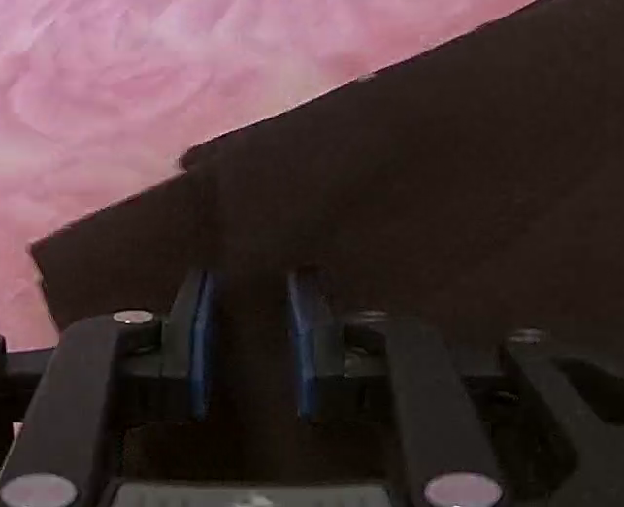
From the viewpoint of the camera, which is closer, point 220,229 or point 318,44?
point 220,229

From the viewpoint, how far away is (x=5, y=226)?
0.217 meters

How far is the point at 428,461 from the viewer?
0.073 metres

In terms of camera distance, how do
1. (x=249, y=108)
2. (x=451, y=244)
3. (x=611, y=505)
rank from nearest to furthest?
(x=611, y=505)
(x=451, y=244)
(x=249, y=108)

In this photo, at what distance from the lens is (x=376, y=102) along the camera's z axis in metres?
0.179

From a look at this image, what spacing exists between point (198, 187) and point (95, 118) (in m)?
0.082

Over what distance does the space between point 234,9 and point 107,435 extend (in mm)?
220

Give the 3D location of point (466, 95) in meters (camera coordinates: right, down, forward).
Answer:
(0.039, -0.038, 0.175)

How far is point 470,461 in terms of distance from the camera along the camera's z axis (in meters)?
0.072

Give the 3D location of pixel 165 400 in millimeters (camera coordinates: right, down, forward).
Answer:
(-20, 21, 100)

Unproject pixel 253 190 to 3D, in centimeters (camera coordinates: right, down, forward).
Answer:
(-1.4, -1.5, 17.3)

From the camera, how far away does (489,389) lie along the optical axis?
0.314 feet

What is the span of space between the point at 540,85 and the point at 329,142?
0.183 feet

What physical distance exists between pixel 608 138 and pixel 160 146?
13.8 cm

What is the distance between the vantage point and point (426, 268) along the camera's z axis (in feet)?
0.523

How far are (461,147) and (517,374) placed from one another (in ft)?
0.291

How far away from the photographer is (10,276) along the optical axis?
207 mm

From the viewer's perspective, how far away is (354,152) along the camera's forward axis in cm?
17.3

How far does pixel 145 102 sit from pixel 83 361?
0.547ft

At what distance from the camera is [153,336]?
0.354ft

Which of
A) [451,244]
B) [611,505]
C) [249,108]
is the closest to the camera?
[611,505]

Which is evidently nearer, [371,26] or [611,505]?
[611,505]

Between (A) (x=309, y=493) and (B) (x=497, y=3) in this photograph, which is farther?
(B) (x=497, y=3)
